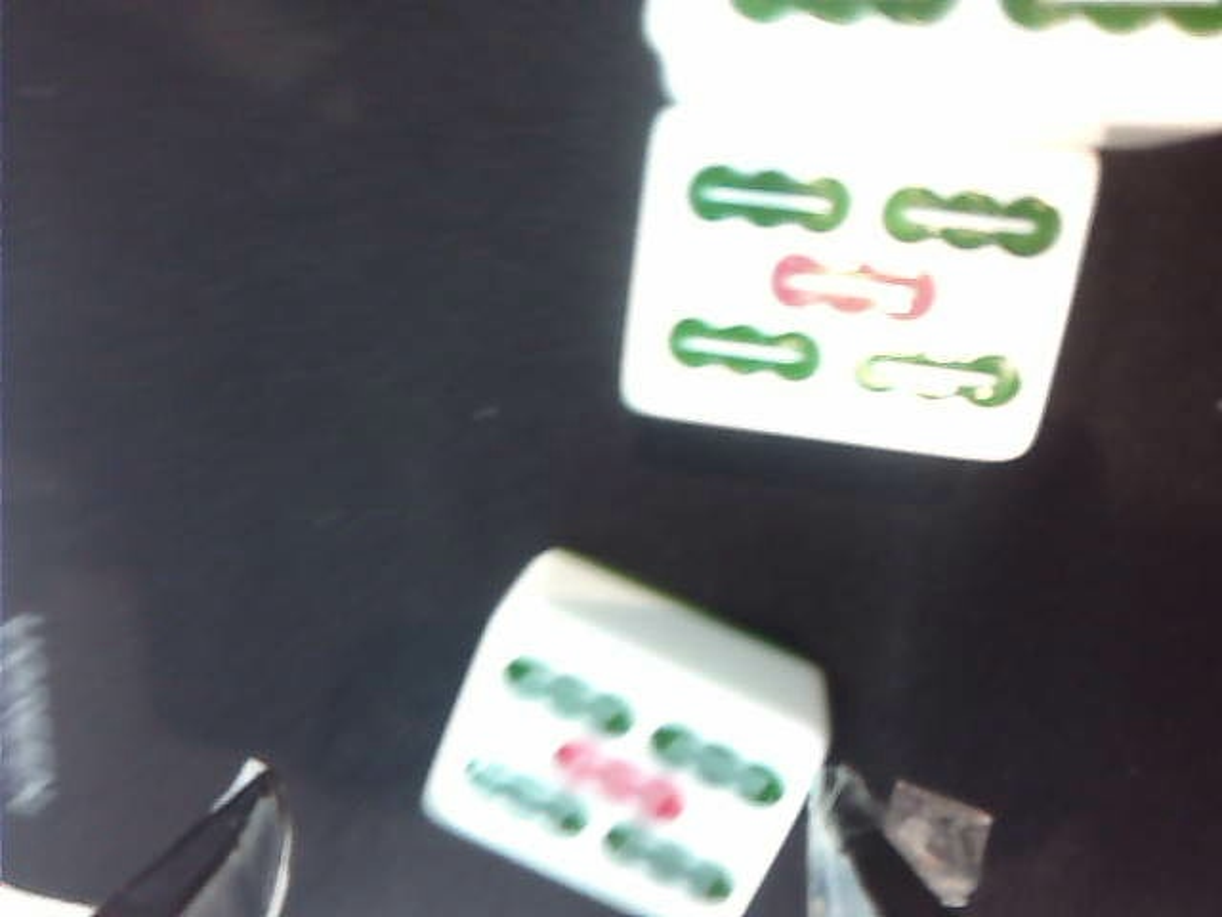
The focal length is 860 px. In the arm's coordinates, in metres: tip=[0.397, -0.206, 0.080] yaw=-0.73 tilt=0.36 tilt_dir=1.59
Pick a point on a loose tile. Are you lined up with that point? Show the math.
Loose tile: pixel (627, 751)
Spot straight below the gripper: (584, 733)
Offset right in the picture ≈ 0.006 m
Offset up in the picture ≈ -0.002 m
Picture right, in the arm's axes = (cos(yaw), sin(yaw)) = (cos(-0.73), sin(-0.73)) = (0.745, -0.667)
Picture up, in the arm's axes = (-sin(yaw), cos(yaw)) = (0.667, 0.745)
Move = offset right × picture right + offset up × picture up = 0.006 × (0.745, -0.667) + (-0.002) × (0.667, 0.745) = (0.003, -0.005) m
Target = tip + move = (0.397, -0.206) + (0.003, -0.005) = (0.400, -0.211) m
Length of the move = √(0.003² + (-0.005)²) = 0.006 m
Lined up (within 0.02 m)? 0.006 < 0.02, so yes
